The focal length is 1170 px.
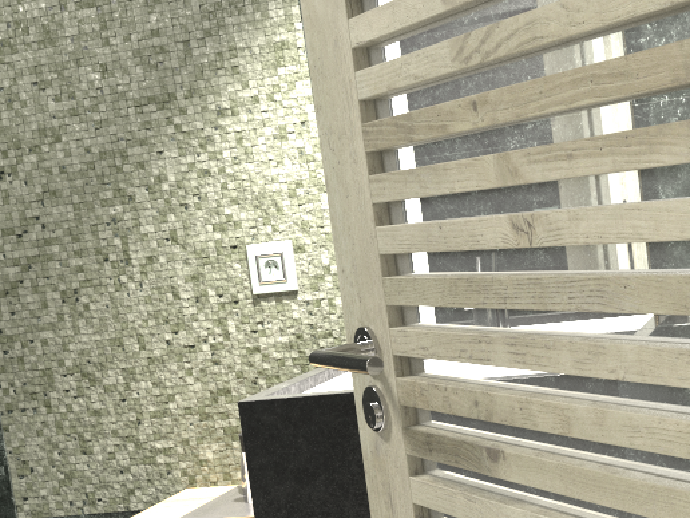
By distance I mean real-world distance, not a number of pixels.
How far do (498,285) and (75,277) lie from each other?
2.25 meters

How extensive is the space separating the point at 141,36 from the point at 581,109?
2247mm

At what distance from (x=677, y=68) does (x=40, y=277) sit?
2661mm

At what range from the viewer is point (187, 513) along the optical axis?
2.93 meters

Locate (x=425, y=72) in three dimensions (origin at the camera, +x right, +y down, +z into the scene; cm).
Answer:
(9, -21, 135)

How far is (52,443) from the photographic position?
3.41 meters

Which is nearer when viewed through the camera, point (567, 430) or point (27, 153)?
point (567, 430)

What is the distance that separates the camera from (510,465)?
1.29 meters

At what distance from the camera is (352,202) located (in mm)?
1581

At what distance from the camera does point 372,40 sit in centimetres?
147

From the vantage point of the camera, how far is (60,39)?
3289 mm

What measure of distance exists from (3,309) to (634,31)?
2.69m

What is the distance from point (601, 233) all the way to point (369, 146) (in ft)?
1.61

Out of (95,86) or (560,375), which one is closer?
(560,375)

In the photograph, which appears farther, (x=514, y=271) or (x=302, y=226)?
(x=302, y=226)

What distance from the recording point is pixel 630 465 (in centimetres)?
112

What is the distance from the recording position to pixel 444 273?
142 cm

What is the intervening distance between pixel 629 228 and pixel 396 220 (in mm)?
514

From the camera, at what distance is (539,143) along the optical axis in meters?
1.19

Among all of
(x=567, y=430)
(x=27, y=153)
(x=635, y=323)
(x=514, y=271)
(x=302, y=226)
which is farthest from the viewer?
(x=27, y=153)

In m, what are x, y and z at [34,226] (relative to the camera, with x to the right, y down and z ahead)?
(-0.81, -0.08, 3.37)

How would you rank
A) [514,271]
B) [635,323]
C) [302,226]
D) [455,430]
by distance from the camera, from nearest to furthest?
[635,323] < [514,271] < [455,430] < [302,226]

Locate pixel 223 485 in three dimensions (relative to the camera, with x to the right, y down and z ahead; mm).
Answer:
(-313, 602, 3227)
